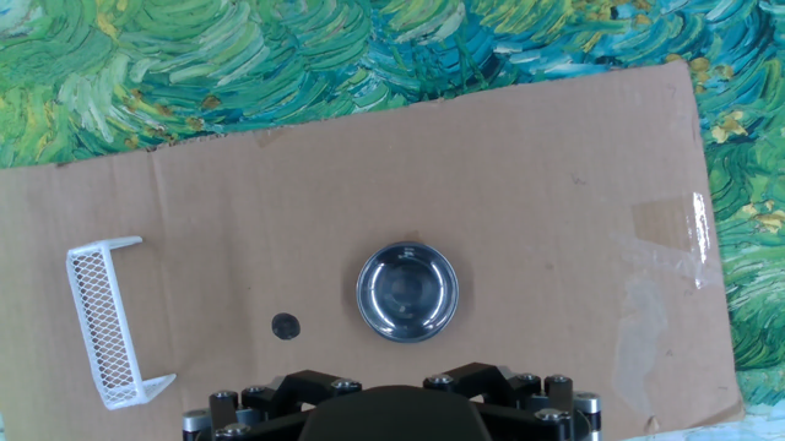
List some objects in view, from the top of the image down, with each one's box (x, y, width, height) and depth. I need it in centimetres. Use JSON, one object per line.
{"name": "brown cardboard sheet", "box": [0, 62, 741, 379], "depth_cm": 44.4}
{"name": "white mesh rack", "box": [66, 236, 109, 174], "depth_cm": 38.4}
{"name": "metal bowl", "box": [357, 243, 102, 100], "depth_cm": 42.9}
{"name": "black round disc", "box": [271, 312, 30, 29], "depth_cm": 44.1}

